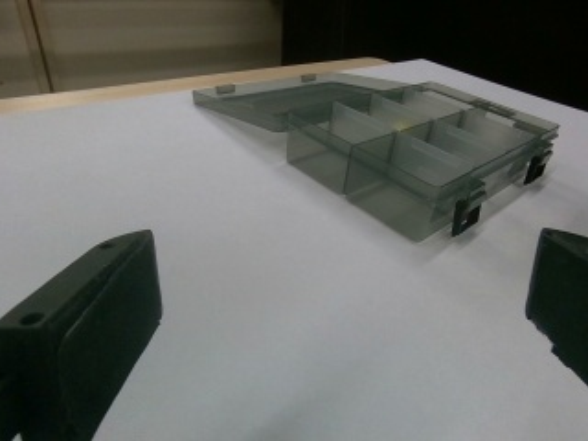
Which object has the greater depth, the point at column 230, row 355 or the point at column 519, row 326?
The point at column 519, row 326, it's more distant.

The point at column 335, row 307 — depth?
About 0.195 meters.

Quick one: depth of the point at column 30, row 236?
Its depth is about 0.216 meters.

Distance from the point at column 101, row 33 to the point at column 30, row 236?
They're about 1.417 meters apart.

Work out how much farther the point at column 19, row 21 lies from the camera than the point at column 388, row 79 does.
By about 0.635 meters.

